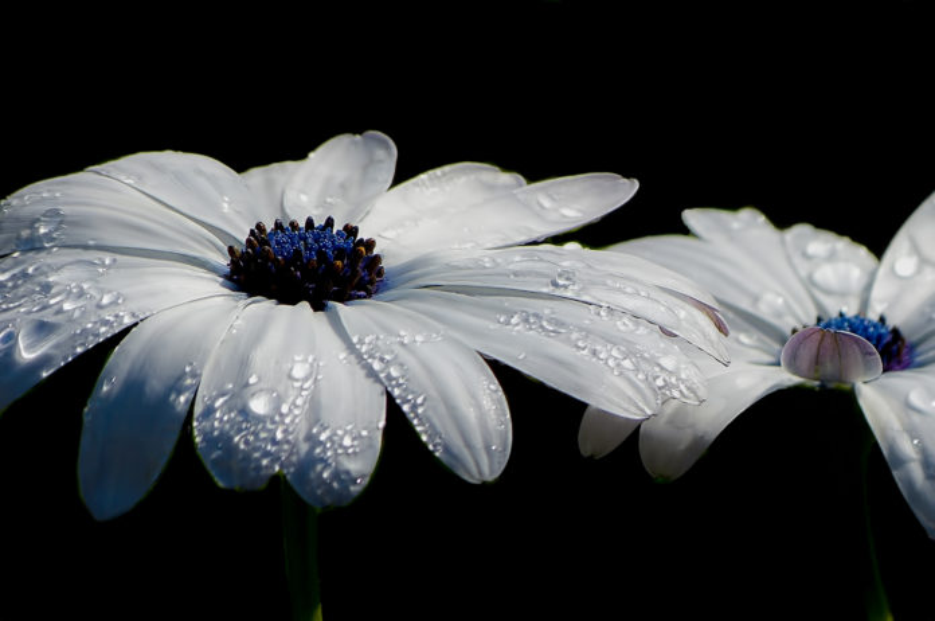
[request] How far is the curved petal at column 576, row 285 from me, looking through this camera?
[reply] 15 cm.
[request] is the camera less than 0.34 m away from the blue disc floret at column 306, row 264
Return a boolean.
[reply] True
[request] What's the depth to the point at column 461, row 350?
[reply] 14 cm.
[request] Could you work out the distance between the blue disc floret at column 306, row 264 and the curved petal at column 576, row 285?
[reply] 3 cm.
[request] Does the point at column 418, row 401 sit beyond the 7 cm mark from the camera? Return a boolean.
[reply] True
